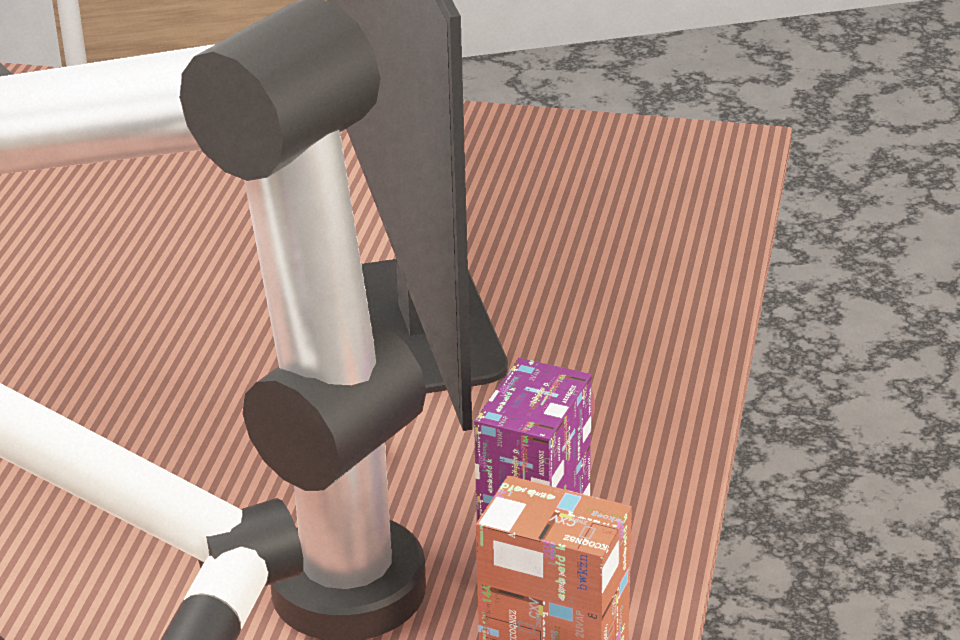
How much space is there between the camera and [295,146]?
1404mm

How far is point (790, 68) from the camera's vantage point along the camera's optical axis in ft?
13.627

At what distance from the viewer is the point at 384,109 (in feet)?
6.036

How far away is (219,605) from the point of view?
141.8cm

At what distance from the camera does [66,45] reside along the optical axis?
2.806m

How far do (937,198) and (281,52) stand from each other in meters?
2.517

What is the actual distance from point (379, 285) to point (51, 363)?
32.1 centimetres

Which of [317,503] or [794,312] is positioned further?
[794,312]

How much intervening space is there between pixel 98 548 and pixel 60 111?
0.411 m

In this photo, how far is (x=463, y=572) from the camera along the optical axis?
1691mm

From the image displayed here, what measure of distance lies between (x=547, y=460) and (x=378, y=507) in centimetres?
13.7

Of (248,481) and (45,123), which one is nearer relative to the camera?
(45,123)

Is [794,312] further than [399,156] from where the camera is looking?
Yes

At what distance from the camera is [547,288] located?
6.681 ft

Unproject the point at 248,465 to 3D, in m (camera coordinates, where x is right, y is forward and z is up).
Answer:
(-0.201, 1.814, -0.126)

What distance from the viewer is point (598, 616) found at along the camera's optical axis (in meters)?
1.488

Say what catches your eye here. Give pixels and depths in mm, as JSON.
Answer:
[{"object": "monitor", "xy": [423, 196], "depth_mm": 1704}]

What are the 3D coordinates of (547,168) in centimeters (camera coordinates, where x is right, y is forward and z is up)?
(7.2, 223.0, 16.1)
